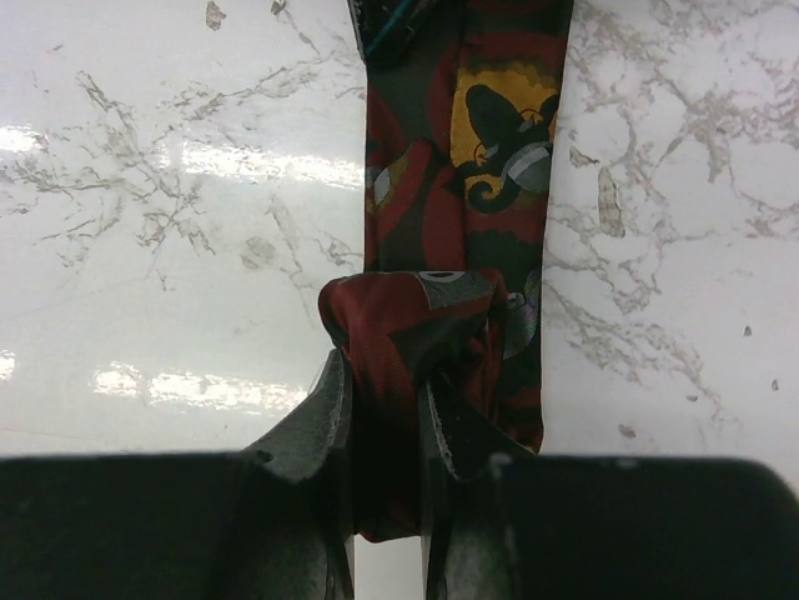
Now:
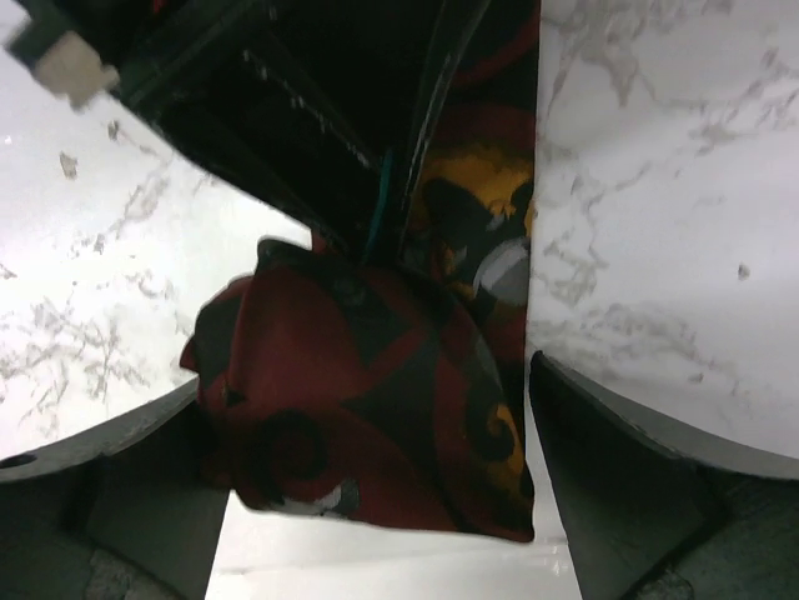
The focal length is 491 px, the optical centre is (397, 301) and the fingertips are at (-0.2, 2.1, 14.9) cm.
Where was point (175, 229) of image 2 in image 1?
[304, 120]
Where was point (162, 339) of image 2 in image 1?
[248, 215]
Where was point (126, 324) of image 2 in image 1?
[213, 188]
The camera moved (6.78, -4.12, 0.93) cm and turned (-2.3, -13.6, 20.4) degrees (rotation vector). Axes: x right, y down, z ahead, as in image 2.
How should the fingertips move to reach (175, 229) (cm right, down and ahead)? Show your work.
Same point in image 1: (304, 120)
Lens distortion: small
Without the rotation = (304, 120) rotated by (2.3, 13.6, -20.4) degrees = (359, 127)
Disparity in x = 359 − 175 = 184 px
Pixels from centre = 359 − 397 = -38 px
Depth = (focal length × move right − pixels from centre × move ahead) ÷ disparity = (491 × 6.78 − (-38) × 0.93) ÷ 184 = (3328.98 − (-35.34)) ÷ 184 = 3364.32 ÷ 184 = 18.3 cm
Right of the camera = (x − centre x) × depth ÷ focal length = (175 − 397) × 18.3 ÷ 491 = -8.3 cm
Down from the camera = (y − centre y) × depth ÷ focal length = (229 − 301) × 18.3 ÷ 491 = -2.7 cm
From the fingertips = (right, down, depth) − fingertips = (-8.3, -2.7, 18.3) − (-0.2, 2.1, 14.9) = (-8.1, -4.8, 3.4) cm
Would closing now pinch that exact spot? no
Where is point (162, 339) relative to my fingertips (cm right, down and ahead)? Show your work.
Same point in image 1: (248, 215)
Lens distortion: small
Without the rotation = (248, 215) rotated by (2.3, 13.6, -20.4) degrees = (343, 235)
Disparity in x = 343 − 162 = 181 px
Pixels from centre = 343 − 397 = -54 px
Depth = (focal length × move right − pixels from centre × move ahead) ÷ disparity = (491 × 6.78 − (-54) × 0.93) ÷ 181 = (3328.98 − (-50.22)) ÷ 181 = 3379.2 ÷ 181 = 18.7 cm
Right of the camera = (x − centre x) × depth ÷ focal length = (162 − 397) × 18.7 ÷ 491 = -9.0 cm
Down from the camera = (y − centre y) × depth ÷ focal length = (339 − 301) × 18.7 ÷ 491 = 1.4 cm
From the fingertips = (right, down, depth) − fingertips = (-9.0, 1.4, 18.7) − (-0.2, 2.1, 14.9) = (-8.8, -0.7, 3.8) cm
Would closing now pinch that exact spot? no
